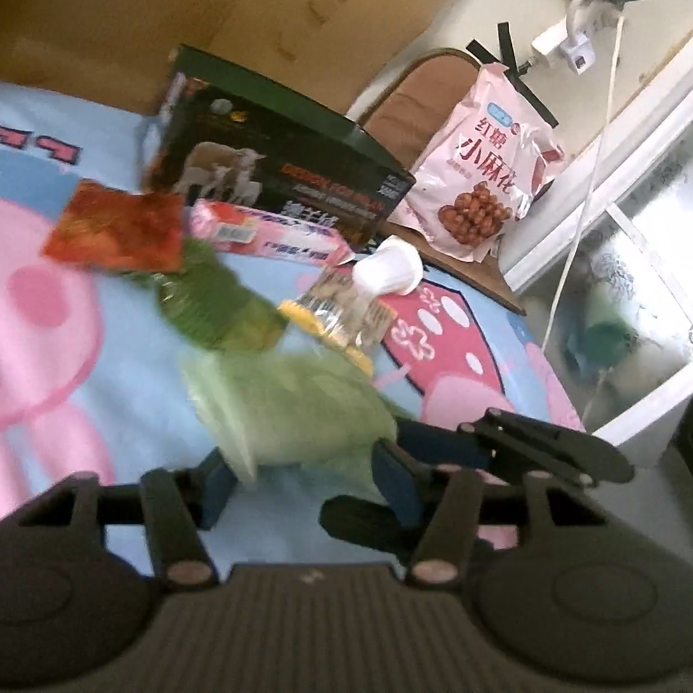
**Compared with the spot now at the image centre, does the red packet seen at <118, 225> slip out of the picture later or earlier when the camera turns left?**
Later.

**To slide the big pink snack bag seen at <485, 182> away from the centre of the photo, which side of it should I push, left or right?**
Left.

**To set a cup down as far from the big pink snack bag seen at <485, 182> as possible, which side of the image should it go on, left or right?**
Left.

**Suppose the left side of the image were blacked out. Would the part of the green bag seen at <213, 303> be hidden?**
Yes.

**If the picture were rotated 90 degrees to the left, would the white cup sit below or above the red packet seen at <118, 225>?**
Above.

